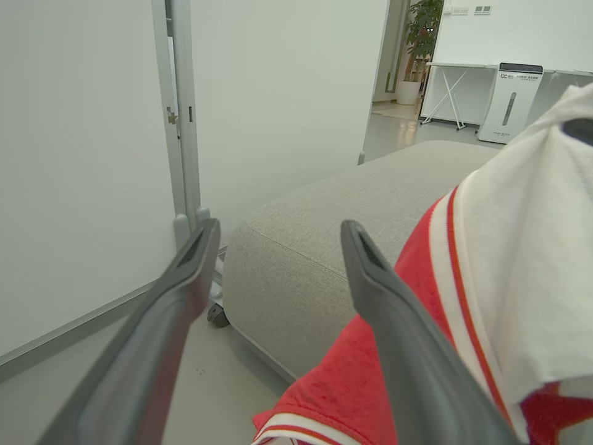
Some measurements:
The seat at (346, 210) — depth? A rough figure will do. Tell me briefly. Roughly 21 in from the viewpoint.
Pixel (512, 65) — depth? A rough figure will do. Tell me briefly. Roughly 108 in from the viewpoint.
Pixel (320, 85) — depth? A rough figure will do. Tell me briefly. Roughly 39 in from the viewpoint.
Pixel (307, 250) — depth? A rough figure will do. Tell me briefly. Roughly 18 in from the viewpoint.
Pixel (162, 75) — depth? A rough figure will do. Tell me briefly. Roughly 23 in from the viewpoint.
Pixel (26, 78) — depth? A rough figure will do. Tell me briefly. Roughly 16 in from the viewpoint.
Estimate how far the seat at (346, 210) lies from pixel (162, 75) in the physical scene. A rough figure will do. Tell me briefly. My estimate is 18 in.
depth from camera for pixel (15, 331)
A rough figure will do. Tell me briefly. Roughly 20 in.
